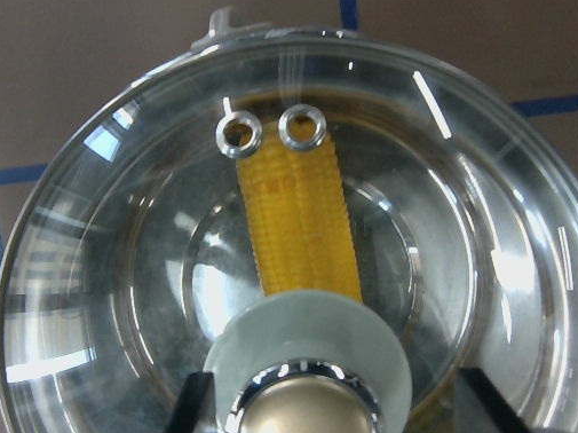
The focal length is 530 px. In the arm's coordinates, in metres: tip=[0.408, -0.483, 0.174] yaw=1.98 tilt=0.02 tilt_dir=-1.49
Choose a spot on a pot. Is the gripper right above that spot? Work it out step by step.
Pot: at (167, 219)
Spot straight below the gripper: (333, 387)
Gap right in the picture: about -0.077 m
Gap up in the picture: about 0.039 m
Picture right, in the arm's axes = (cos(yaw), sin(yaw)) = (cos(1.98), sin(1.98)) = (-0.398, 0.917)
Picture up, in the arm's axes = (-sin(yaw), cos(yaw)) = (-0.917, -0.398)
Move = gap right * picture right + gap up * picture up = -0.077 * (-0.398, 0.917) + 0.039 * (-0.917, -0.398) = (-0.005, -0.086) m
Target = tip + move = (0.408, -0.483) + (-0.005, -0.086) = (0.403, -0.569) m
Length of the move = sqrt((-0.005)^2 + (-0.086)^2) = 0.086 m
Lined up (within 0.02 m)? 0.086 >= 0.02, so no
